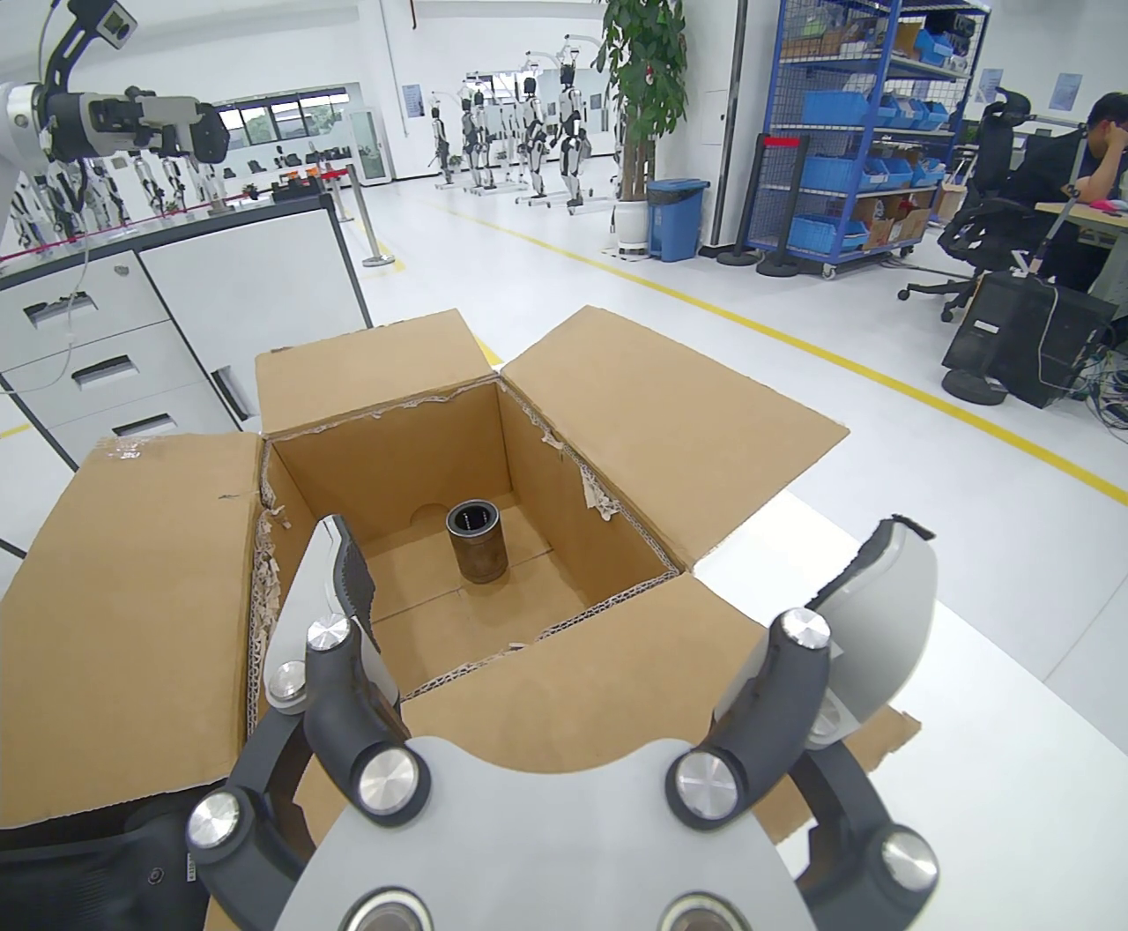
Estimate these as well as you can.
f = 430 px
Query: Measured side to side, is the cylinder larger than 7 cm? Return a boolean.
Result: false
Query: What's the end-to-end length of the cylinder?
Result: 8.2 cm
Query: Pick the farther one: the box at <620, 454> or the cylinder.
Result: the cylinder
